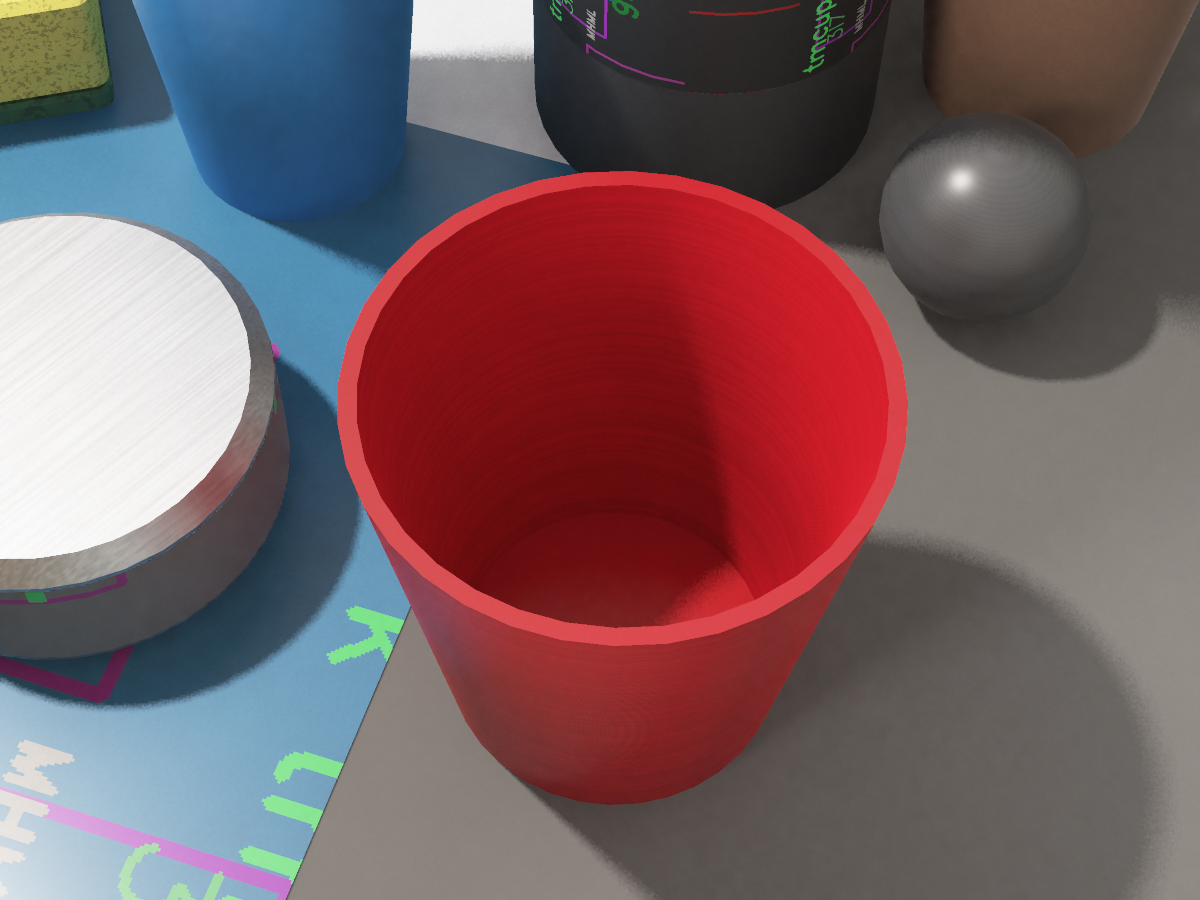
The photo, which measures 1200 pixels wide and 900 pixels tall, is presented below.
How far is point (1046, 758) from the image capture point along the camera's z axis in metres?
0.419

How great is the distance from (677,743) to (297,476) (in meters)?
0.109

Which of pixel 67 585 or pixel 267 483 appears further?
pixel 267 483

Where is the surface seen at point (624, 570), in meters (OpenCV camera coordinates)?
(0.005, 0.023, 0.435)

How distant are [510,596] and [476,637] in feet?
0.277

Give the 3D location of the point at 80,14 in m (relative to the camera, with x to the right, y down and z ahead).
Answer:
(-0.109, -0.091, 0.475)

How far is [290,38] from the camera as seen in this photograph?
1.404 ft

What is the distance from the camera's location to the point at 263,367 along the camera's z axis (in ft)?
1.390

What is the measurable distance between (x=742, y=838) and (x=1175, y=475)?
119 mm

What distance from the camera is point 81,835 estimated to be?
40.8 cm

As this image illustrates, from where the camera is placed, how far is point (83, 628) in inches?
16.30

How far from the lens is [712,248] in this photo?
0.384 m

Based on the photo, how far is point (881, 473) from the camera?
34.8cm

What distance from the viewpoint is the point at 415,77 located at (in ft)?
1.661

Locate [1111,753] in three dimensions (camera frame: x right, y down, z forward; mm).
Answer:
(95, 56, 419)

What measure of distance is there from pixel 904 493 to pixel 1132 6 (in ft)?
0.350

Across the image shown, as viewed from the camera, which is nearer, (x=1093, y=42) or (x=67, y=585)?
(x=67, y=585)

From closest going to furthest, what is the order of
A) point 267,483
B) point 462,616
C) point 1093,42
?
point 462,616, point 267,483, point 1093,42

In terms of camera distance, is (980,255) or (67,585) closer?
(67,585)

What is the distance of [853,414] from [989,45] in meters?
0.129

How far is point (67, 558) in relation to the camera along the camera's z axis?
399mm

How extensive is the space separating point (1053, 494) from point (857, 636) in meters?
0.052

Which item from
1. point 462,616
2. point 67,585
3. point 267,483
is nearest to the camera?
point 462,616
